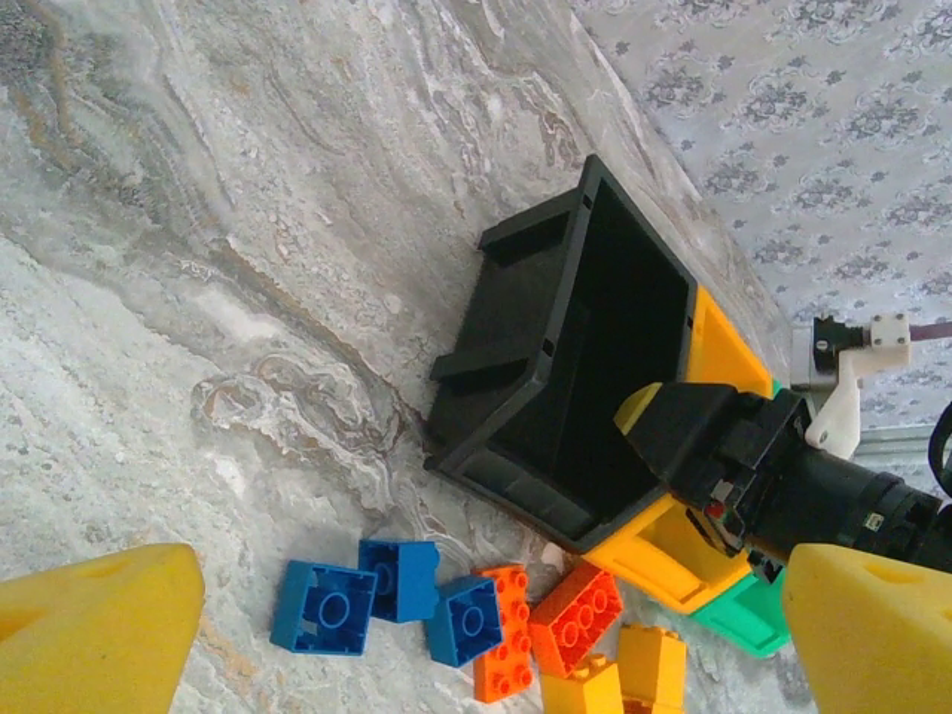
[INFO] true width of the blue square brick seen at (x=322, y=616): 0.036 meters.
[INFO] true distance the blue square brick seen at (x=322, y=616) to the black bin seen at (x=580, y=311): 0.245 meters.
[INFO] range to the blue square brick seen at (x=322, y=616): 0.228 meters.
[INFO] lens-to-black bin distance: 0.389 meters.
